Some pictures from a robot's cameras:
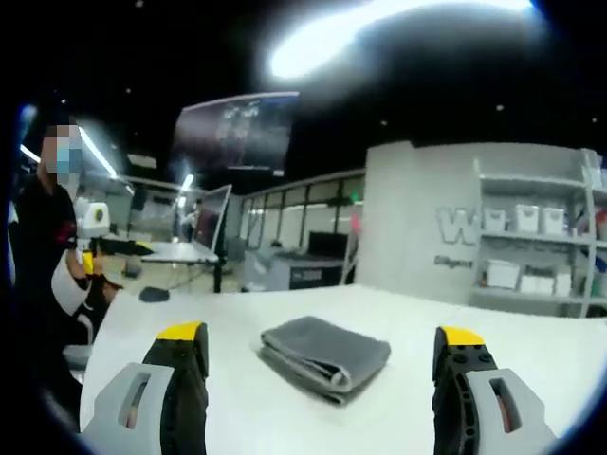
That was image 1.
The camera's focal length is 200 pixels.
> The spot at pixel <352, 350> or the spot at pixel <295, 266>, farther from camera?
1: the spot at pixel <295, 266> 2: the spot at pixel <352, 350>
1: the spot at pixel <295, 266>
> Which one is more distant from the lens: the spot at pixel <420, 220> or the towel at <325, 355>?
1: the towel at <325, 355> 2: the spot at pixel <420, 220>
2: the spot at pixel <420, 220>
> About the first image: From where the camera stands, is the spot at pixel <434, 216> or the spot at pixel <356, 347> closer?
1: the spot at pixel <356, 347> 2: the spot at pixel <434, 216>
1: the spot at pixel <356, 347>
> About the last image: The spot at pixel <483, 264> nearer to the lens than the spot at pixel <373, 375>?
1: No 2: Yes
1: No
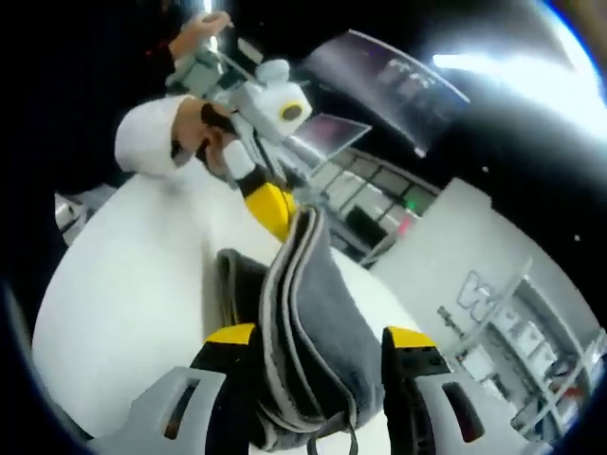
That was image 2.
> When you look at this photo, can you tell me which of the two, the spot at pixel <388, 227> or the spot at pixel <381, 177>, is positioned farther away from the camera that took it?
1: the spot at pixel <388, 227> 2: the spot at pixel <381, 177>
2: the spot at pixel <381, 177>
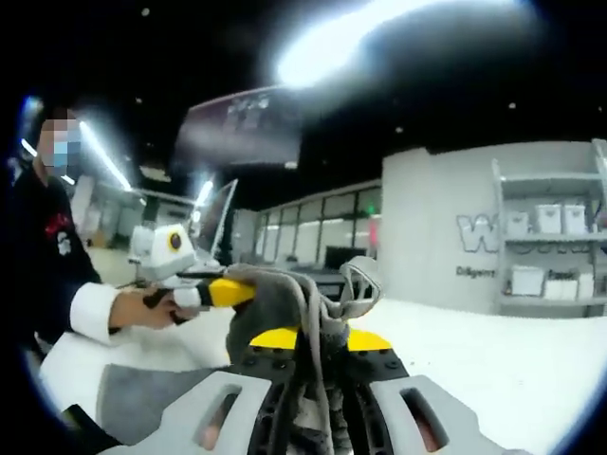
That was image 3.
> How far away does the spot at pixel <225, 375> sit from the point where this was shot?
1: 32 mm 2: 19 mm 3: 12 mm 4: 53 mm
4: 53 mm
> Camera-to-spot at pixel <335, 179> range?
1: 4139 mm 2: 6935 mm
1: 4139 mm
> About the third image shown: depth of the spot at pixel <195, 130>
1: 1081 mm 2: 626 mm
2: 626 mm
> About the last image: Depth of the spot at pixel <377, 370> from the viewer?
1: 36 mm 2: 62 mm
2: 62 mm
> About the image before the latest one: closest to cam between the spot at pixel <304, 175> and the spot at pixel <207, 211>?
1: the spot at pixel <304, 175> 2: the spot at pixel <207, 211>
2: the spot at pixel <207, 211>
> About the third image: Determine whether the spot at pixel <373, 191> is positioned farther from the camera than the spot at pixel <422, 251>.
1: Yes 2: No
1: Yes
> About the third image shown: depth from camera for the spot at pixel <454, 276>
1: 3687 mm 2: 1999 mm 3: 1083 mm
2: 1999 mm
